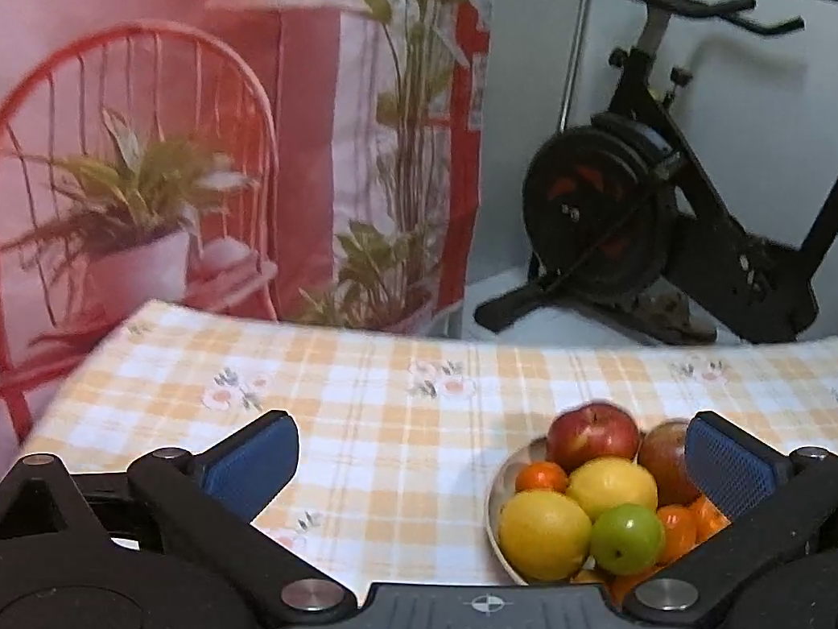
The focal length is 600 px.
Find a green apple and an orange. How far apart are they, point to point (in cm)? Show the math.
Green apple: pixel (629, 534), depth: about 32.2 cm
Orange: pixel (539, 476), depth: about 40.4 cm
Offset across the image: about 4.7 cm
Depth offset = 40.4 - 32.2 = 8.2 cm
Distance = sqrt(offset across the image^2 + depth offset^2) = sqrt(4.7^2 + 8.2^2) = 9.5 cm
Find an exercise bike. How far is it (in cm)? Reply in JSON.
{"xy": [606, 221], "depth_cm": 151.4}
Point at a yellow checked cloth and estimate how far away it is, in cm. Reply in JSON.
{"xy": [410, 428], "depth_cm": 49.3}
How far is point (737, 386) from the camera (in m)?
0.589
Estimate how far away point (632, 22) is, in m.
1.642
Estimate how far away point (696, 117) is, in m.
1.576
